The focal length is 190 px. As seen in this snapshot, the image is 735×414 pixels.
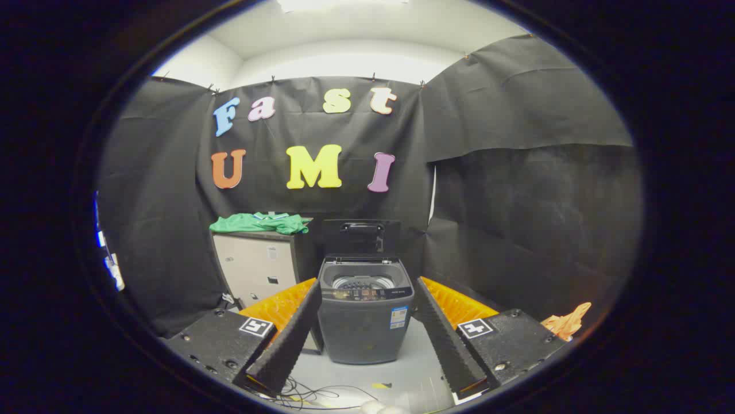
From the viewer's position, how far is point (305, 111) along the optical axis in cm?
103.5

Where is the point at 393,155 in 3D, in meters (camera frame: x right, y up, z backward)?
(0.137, 0.415, -1.199)

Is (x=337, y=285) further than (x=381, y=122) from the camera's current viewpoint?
No

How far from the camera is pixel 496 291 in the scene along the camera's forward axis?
2.136 feet

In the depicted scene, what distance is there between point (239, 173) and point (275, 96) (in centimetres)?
70.8

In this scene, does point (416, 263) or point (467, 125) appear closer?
point (467, 125)

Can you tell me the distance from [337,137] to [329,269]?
2.990 ft

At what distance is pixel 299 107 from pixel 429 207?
3.975 feet

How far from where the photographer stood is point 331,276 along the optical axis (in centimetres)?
77.9

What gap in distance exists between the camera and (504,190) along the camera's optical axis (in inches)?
25.93

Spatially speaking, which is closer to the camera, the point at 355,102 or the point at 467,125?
the point at 467,125

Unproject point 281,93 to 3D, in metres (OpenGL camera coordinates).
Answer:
(-0.678, 0.981, -0.967)

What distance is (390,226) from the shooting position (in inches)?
33.41

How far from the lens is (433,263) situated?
3.675 feet

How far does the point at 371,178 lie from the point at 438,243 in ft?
2.12

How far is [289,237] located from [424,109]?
1269 mm

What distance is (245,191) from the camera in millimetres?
1052

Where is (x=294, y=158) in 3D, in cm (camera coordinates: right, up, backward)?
(-49.9, 37.3, -107.3)

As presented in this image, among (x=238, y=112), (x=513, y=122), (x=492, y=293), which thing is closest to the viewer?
(x=513, y=122)

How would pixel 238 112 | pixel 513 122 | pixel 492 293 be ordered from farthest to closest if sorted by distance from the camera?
pixel 238 112, pixel 492 293, pixel 513 122

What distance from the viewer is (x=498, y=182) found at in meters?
0.69

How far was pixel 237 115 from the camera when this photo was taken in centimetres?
93.0

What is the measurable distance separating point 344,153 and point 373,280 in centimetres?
87.2
